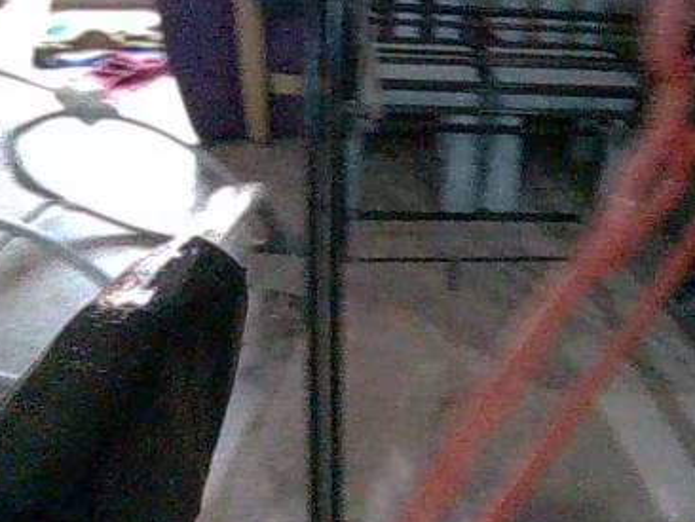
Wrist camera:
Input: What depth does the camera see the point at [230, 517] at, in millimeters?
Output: 982
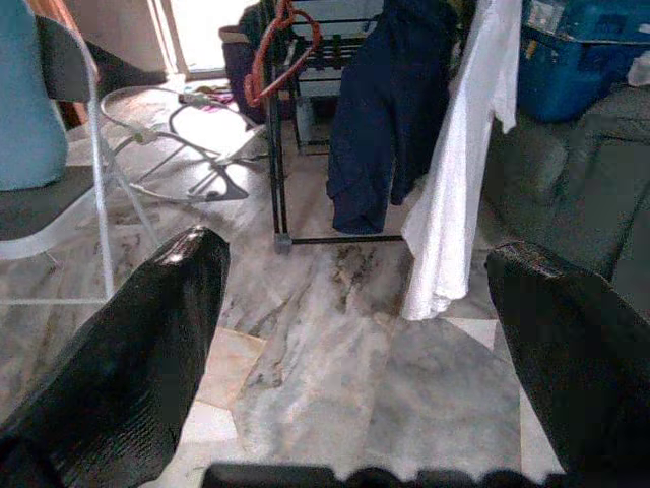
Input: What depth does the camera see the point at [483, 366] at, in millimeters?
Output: 965
